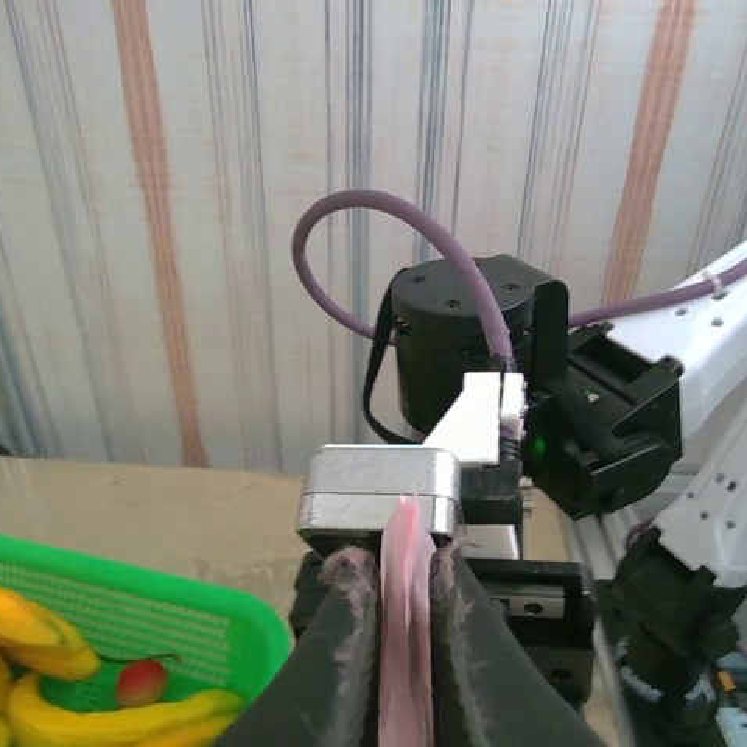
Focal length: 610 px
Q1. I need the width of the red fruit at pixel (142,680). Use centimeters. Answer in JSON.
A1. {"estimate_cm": 3.6}

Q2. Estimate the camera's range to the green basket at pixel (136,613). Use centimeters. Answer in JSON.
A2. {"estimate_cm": 49.1}

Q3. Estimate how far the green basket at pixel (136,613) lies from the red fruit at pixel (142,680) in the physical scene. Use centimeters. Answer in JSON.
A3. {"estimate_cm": 5.1}

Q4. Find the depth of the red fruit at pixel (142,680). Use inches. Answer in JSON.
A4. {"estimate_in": 18.6}

